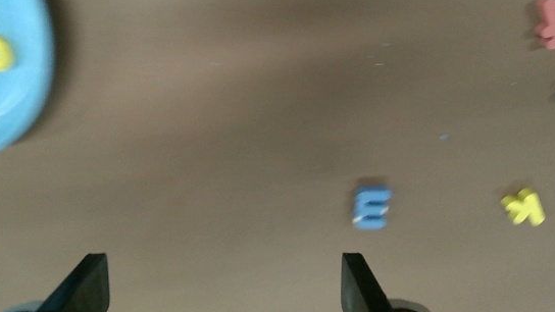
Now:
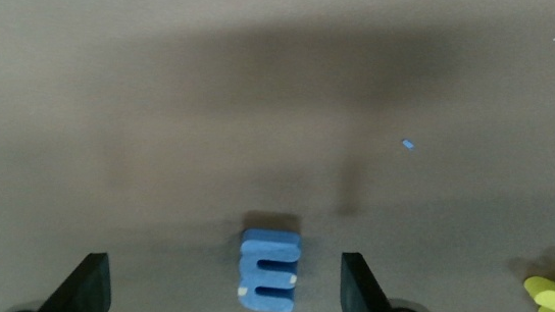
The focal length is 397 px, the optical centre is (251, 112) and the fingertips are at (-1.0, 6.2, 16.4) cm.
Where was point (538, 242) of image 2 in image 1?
[507, 178]
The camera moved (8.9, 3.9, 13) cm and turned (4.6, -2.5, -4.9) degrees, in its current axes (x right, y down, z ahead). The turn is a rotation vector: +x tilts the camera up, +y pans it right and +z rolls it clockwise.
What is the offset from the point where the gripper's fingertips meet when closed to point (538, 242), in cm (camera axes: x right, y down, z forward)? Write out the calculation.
Same point in image 1: (507, 178)
Lens distortion: small
Corrected for the turn = (507, 178) rotated by (-4.6, 2.5, 4.9) degrees = (529, 237)
Shift in x = 529 - 538 = -9 px, too small to triangulate
Estimated depth ≈ 15.4 cm
Right of the camera ≈ 11.3 cm
Down from the camera ≈ 5.1 cm
From the fingertips = (right, down, depth) - fingertips = (11.3, 5.1, 15.4) - (-1.0, 6.2, 16.4) = (12.3, -1.1, -1.0) cm
Between the fingers? no
